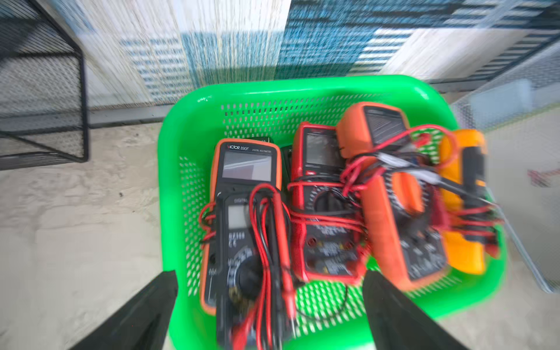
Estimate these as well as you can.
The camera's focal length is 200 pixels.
Need the closer of pixel (200, 84) and pixel (319, 286) to the camera.
Pixel (319, 286), I think.
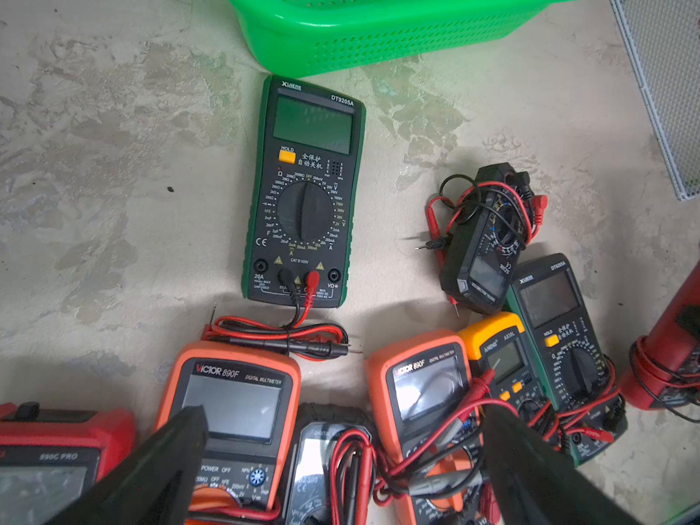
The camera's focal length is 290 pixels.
Need the closer of pixel (173, 507) and pixel (16, 384) to the camera.
Pixel (173, 507), I think.
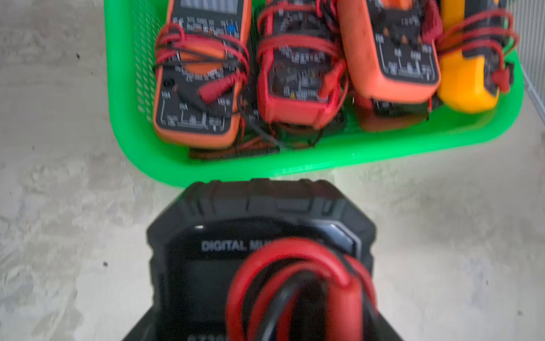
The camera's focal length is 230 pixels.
Need the closer of pixel (477, 162) and pixel (92, 197) to the camera.
Pixel (92, 197), I think.
